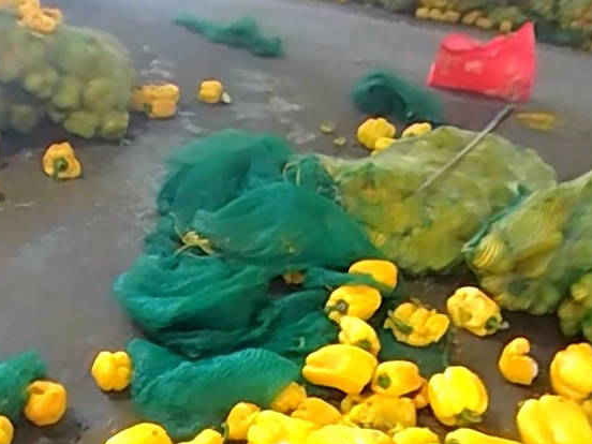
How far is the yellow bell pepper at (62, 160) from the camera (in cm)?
173.3
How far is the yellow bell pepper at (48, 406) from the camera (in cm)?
102.3
